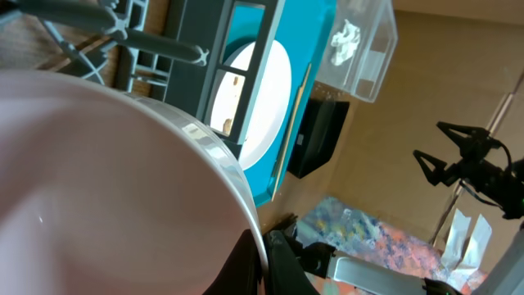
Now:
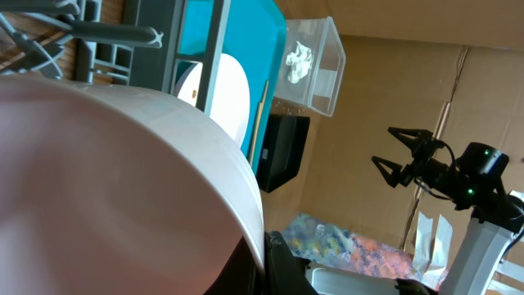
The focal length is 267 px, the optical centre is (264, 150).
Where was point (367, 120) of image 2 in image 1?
[410, 107]
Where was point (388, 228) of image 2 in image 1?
[419, 221]
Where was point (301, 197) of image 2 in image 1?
[330, 180]
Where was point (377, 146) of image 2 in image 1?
[419, 137]
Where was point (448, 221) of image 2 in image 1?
[488, 222]
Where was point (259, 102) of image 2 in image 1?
[299, 86]
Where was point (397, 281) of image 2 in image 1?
[425, 281]
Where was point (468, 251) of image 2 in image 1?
[511, 264]
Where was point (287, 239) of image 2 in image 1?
[312, 220]
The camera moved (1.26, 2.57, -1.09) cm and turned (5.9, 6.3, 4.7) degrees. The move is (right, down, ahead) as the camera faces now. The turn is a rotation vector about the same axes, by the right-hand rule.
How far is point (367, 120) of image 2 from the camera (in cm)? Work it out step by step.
In image 1: (410, 107)
Lens distortion: small
With the camera's turn undone = (410, 107) rotated by (-5.9, -6.3, -4.7) degrees = (370, 126)
Disparity in y = 126 - 120 = 6 px, too small to triangulate
Depth by eye ≈ 109.4 cm
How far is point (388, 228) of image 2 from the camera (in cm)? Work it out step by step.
In image 1: (419, 221)
Lens distortion: small
With the camera's turn undone = (419, 221) rotated by (-5.9, -6.3, -4.7) degrees = (392, 235)
Disparity in y = 235 - 228 = 7 px, too small to triangulate
Depth by eye ≈ 109.8 cm
